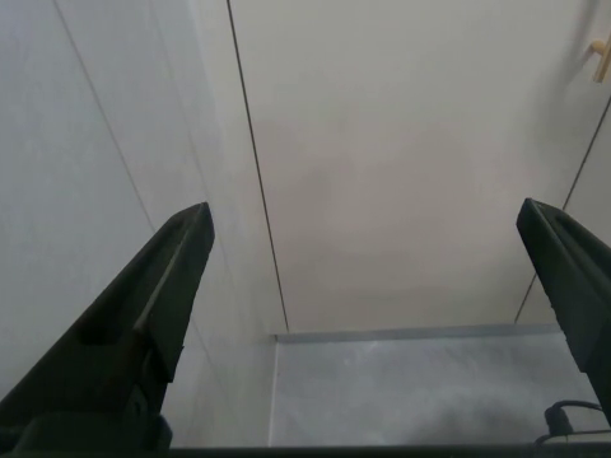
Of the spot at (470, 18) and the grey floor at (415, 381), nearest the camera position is the spot at (470, 18).
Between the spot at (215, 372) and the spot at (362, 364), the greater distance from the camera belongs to the spot at (362, 364).
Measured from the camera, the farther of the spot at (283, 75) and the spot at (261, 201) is the spot at (261, 201).
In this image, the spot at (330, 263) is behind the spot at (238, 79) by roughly 19.3 centimeters.
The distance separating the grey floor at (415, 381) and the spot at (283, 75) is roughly 58.3 centimeters.
